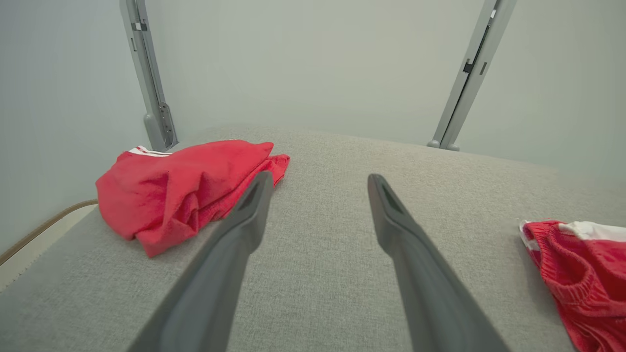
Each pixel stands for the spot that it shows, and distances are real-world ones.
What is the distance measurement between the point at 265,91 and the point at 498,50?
2.282ft

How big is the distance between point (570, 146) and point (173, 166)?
3.621ft

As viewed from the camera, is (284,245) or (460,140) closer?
(284,245)

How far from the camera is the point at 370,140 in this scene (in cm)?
47.3

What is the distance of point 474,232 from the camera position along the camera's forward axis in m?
0.269

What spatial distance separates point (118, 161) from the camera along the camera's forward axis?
0.321m

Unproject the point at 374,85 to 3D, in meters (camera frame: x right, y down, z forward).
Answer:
(0.196, -0.257, 0.744)

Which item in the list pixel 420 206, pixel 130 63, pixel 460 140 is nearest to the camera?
pixel 420 206

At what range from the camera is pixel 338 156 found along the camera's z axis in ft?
1.286

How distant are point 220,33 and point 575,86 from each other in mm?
1064

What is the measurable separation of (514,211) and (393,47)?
55.3 centimetres

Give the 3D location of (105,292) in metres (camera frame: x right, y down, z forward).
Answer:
(-0.173, 0.105, 0.192)

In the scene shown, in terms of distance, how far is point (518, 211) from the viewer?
305 millimetres

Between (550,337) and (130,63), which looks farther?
(130,63)

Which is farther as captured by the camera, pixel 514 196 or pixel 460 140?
pixel 460 140

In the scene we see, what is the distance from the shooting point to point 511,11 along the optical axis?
59.5 cm

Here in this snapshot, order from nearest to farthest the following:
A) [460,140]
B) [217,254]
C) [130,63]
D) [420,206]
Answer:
1. [217,254]
2. [420,206]
3. [130,63]
4. [460,140]

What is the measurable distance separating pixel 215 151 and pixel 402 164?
28.1cm

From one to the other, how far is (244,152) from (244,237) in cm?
24.5

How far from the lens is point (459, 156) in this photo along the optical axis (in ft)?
1.452

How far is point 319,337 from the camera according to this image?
0.586 ft

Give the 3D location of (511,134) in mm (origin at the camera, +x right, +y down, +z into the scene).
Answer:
(646, -108, 753)

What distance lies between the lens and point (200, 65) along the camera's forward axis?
30.79 inches
